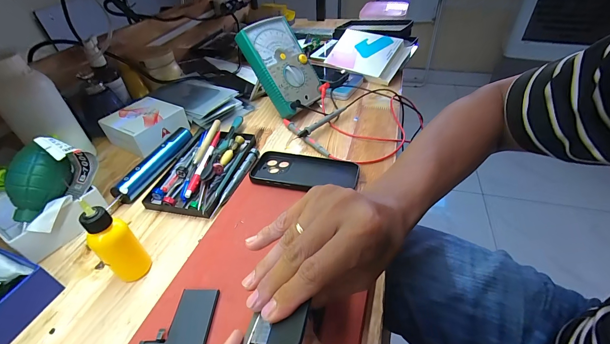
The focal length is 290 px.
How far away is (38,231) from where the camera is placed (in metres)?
0.320

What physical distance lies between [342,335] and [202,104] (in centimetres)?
43.8

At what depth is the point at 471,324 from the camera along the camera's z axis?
1.273 ft

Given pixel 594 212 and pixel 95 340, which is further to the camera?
pixel 594 212

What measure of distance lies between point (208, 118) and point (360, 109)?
286mm

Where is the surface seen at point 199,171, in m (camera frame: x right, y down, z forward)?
(-0.150, 0.000, 0.410)

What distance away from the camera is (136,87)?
0.595 metres

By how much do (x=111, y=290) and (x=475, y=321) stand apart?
17.47 inches

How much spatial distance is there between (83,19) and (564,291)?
95.6 centimetres

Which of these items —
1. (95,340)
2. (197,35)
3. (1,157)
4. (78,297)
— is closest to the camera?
(95,340)

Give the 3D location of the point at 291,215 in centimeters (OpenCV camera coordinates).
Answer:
(-1.1, 3.5, 23.5)

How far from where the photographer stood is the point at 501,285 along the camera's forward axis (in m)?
0.390

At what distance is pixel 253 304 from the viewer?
0.203 meters

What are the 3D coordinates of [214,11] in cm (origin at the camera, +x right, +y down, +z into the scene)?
(-28.8, -50.8, 91.6)

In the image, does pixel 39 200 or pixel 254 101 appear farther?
pixel 254 101

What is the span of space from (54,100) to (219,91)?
0.813 feet

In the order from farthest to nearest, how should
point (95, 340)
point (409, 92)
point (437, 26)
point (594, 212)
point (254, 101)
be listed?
point (409, 92)
point (437, 26)
point (594, 212)
point (254, 101)
point (95, 340)

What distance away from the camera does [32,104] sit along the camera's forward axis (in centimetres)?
39.8

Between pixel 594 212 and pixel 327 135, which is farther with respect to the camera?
pixel 594 212

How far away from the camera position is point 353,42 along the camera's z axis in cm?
69.2

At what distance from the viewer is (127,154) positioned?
0.500 metres

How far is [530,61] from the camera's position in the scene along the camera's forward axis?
1434 mm

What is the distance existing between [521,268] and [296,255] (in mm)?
378
